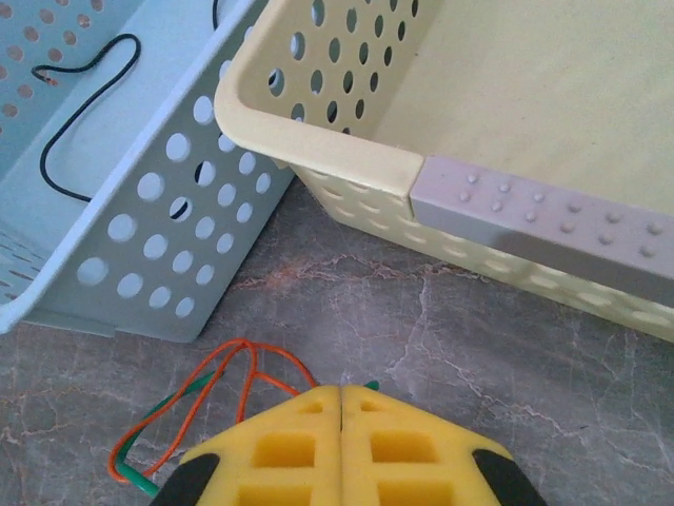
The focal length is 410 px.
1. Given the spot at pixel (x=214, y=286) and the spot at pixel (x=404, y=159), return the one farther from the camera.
The spot at pixel (x=214, y=286).
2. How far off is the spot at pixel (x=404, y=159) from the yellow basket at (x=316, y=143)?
2.2 cm.
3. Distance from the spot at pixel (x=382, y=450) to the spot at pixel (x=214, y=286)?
11.6 cm.
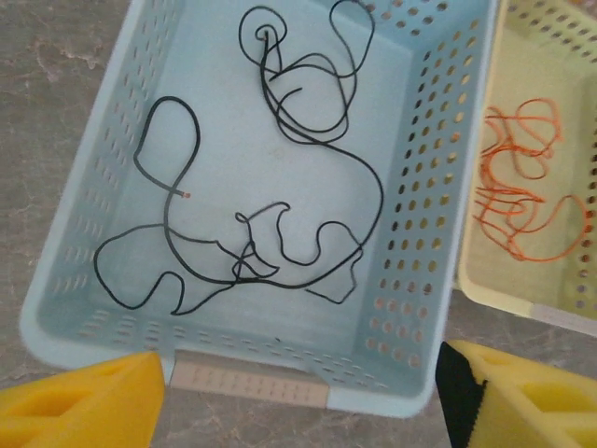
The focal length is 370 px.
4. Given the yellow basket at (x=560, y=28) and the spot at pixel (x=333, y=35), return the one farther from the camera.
The yellow basket at (x=560, y=28).
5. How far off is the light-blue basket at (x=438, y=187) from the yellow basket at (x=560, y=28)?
25.1 cm.
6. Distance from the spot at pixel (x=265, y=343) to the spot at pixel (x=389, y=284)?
9.7 cm.
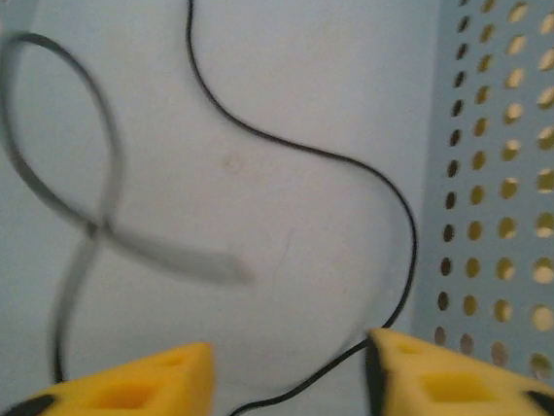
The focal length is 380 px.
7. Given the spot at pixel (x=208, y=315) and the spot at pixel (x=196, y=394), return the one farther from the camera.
The spot at pixel (x=208, y=315).
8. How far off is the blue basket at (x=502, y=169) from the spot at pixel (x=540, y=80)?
3.4 cm.
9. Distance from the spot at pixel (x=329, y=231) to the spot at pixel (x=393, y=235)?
3.2 cm.
